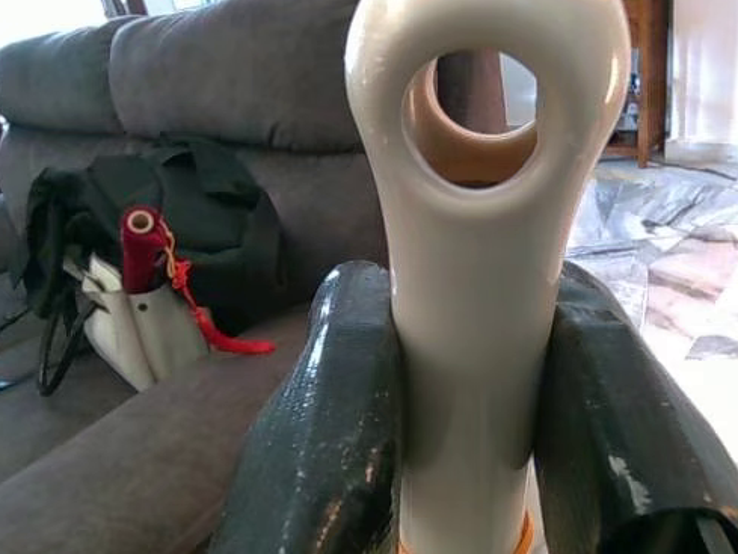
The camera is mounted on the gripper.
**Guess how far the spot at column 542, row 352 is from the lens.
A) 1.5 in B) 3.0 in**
B) 3.0 in

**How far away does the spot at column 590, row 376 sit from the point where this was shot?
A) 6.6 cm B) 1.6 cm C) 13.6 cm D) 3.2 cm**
A) 6.6 cm

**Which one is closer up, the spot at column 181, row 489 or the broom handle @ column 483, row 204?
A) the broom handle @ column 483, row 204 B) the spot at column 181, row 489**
A) the broom handle @ column 483, row 204

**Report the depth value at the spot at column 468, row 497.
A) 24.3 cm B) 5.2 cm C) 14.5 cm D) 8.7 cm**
D) 8.7 cm

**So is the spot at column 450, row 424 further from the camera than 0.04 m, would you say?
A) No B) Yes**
B) Yes

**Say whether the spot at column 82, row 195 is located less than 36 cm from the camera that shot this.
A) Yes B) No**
B) No

